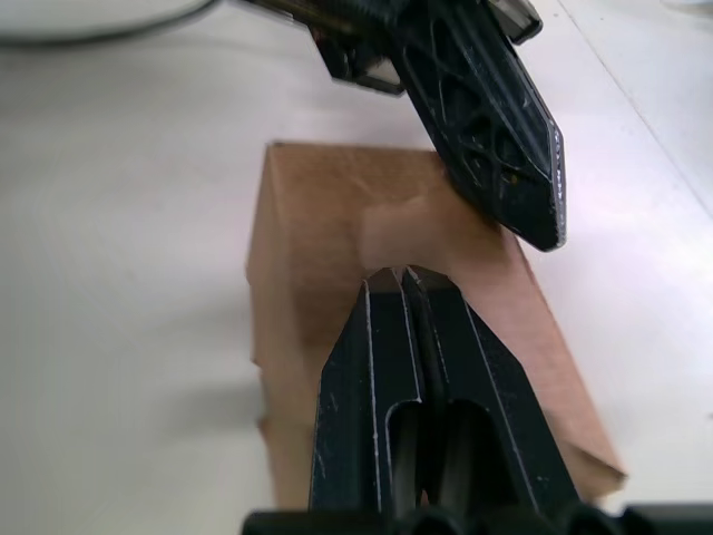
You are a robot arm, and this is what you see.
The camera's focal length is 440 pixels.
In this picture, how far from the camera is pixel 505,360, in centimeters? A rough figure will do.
Looks like 7 cm.
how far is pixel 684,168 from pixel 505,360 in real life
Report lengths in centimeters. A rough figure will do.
29 cm or so.
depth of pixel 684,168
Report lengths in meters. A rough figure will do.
The depth is 0.27 m.
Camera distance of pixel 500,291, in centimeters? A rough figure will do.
It's about 11 cm away.
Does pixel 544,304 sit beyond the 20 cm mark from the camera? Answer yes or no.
no
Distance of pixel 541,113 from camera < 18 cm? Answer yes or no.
yes
